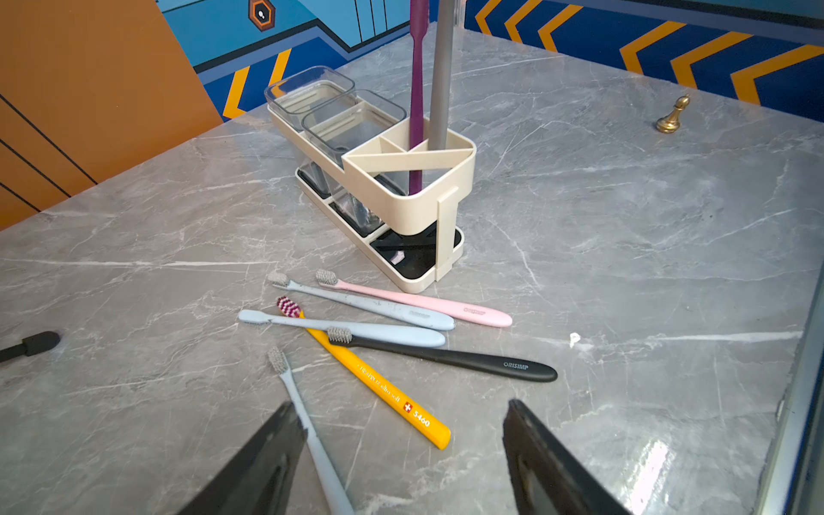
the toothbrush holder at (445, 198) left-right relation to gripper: right
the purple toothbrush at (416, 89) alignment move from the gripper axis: right by 1.1 centimetres and up by 9.2 centimetres
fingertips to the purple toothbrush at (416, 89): 21.2 centimetres
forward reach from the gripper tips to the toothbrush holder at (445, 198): 13.7 centimetres
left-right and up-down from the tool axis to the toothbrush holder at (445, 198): right by 3.0 centimetres and up by 2.7 centimetres
